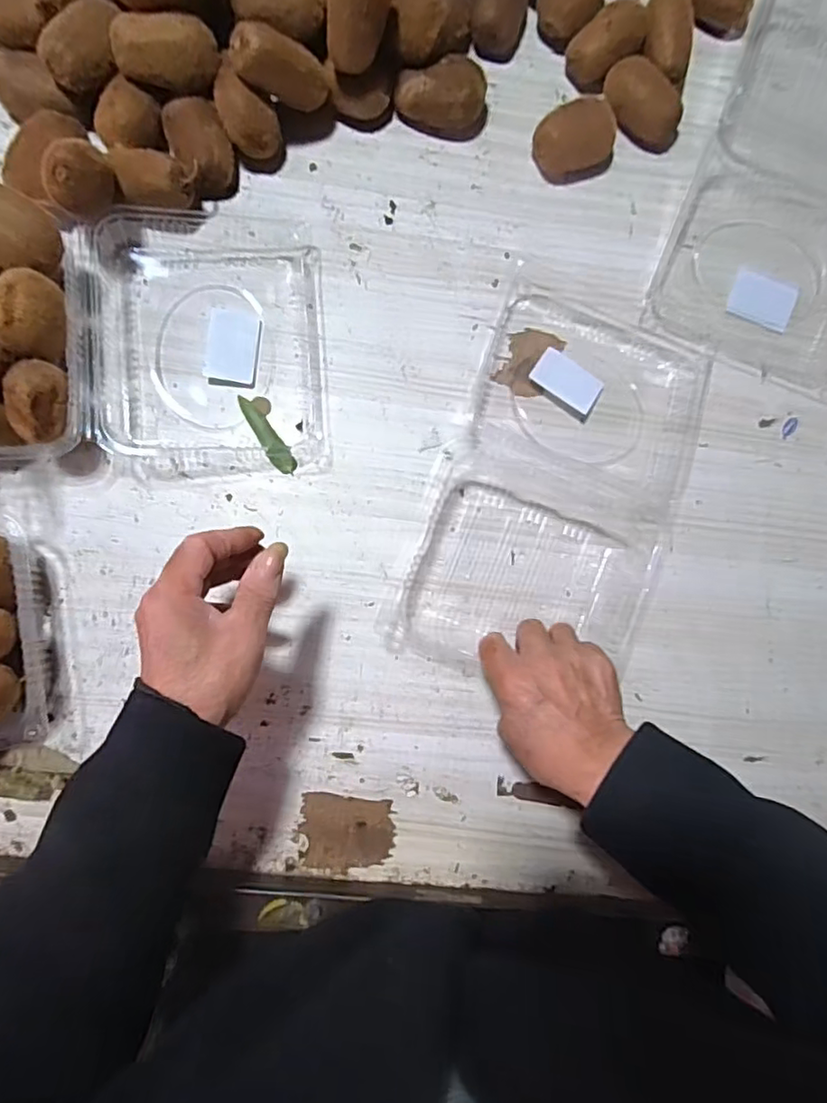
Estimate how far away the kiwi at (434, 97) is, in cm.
52.2
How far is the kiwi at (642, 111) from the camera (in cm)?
53.9
